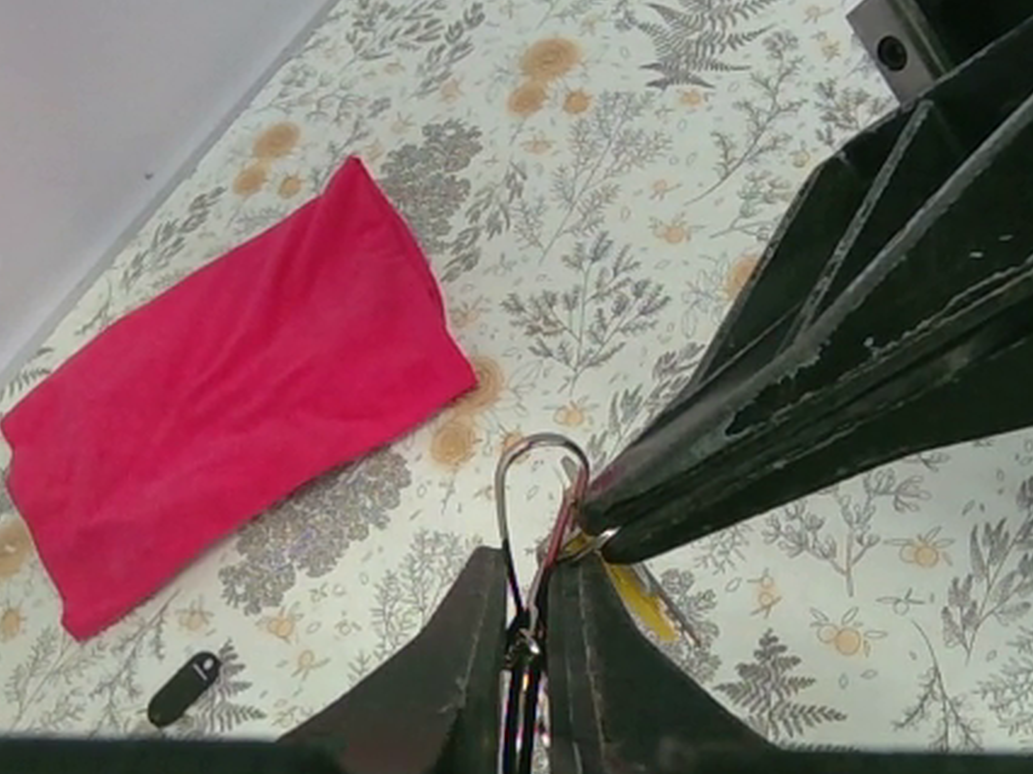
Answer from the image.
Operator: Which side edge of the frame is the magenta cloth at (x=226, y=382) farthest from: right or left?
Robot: right
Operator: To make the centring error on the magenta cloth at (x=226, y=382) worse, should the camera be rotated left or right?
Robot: right
